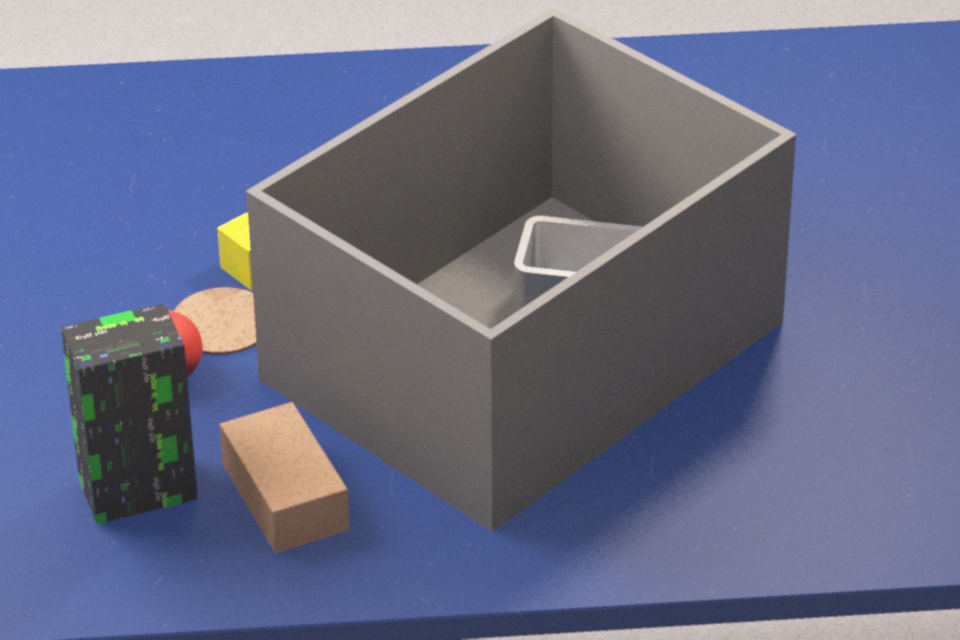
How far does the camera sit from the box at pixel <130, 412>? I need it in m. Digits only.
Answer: 2.70
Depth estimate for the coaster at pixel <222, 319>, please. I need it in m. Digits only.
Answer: 2.98
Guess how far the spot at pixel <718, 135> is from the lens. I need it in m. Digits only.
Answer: 2.90
